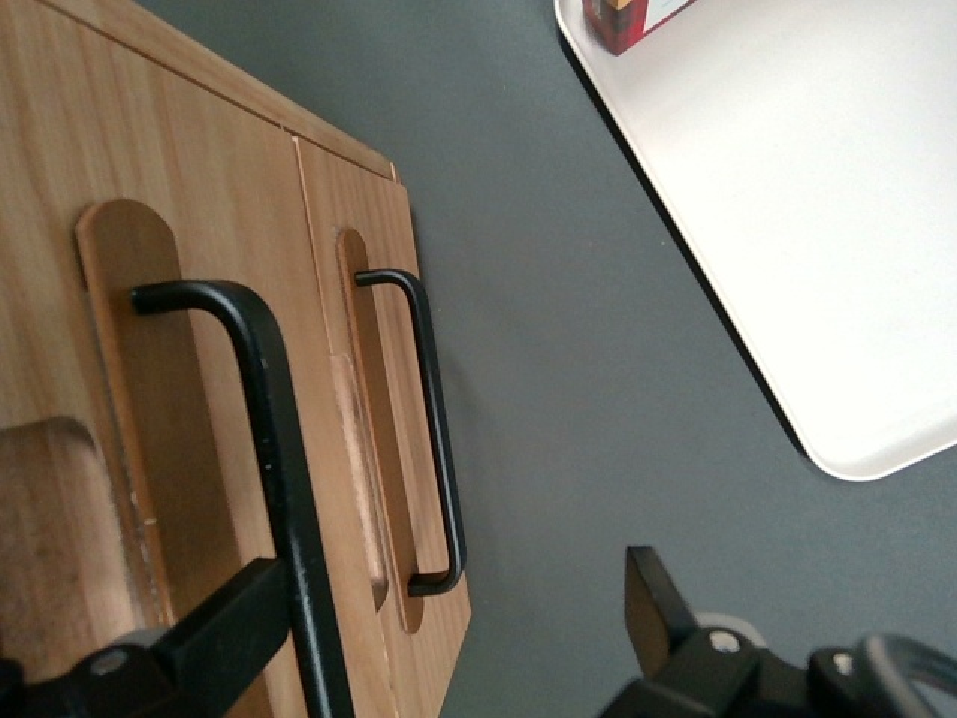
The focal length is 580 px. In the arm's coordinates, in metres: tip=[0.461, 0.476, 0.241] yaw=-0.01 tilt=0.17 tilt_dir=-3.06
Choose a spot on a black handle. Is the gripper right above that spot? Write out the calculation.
Black handle: pixel (426, 584)
Spot straight below the gripper: (534, 382)
Offset right in the image: about -0.045 m
Offset up in the image: about -0.082 m
Image right, in the arm's axes = (cos(yaw), sin(yaw)) = (cos(-0.01), sin(-0.01)) = (1.000, -0.010)
Image up, in the arm's axes = (-sin(yaw), cos(yaw)) = (0.010, 1.000)
Move = offset right * image right + offset up * image up = -0.045 * (1.000, -0.010) + (-0.082) * (0.010, 1.000) = (-0.046, -0.082) m
New position = tip + move = (0.461, 0.476) + (-0.046, -0.082) = (0.415, 0.394) m
Distance to move = sqrt((-0.046)^2 + (-0.082)^2) = 0.094 m
Lined up (within 0.02 m)? 0.094 >= 0.02, so no
